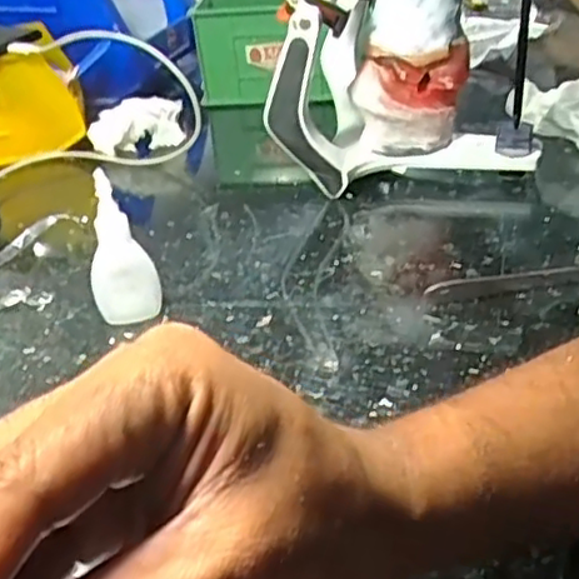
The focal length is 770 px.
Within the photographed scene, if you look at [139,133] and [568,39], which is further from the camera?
[568,39]

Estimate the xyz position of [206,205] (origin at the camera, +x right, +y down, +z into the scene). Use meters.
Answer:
(-0.060, -0.061, 0.563)

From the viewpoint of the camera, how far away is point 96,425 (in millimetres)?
156

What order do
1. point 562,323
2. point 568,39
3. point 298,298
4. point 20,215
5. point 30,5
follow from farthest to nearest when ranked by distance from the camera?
1. point 568,39
2. point 30,5
3. point 20,215
4. point 298,298
5. point 562,323

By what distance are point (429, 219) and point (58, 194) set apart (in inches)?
11.99

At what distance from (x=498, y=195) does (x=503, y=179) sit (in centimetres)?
1.2

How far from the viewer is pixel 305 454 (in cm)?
18.1

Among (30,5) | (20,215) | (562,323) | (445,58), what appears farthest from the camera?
(30,5)

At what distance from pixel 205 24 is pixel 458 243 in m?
0.35

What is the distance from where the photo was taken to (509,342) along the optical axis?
399mm

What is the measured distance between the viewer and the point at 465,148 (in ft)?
1.80

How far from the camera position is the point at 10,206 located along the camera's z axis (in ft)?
2.09

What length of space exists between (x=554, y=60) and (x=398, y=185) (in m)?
0.45

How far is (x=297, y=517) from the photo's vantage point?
172 mm

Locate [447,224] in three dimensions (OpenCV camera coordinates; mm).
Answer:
(116, -48, 565)

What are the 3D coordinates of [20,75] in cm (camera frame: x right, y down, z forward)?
(-20.8, -16.5, 60.9)

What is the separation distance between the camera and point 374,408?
364 millimetres

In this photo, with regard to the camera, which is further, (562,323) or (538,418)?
(562,323)

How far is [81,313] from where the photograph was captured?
1.494 feet

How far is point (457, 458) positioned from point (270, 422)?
0.233 ft

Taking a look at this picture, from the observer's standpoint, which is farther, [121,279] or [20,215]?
[20,215]

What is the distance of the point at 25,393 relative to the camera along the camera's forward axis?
0.40 meters

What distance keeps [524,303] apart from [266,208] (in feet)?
0.67
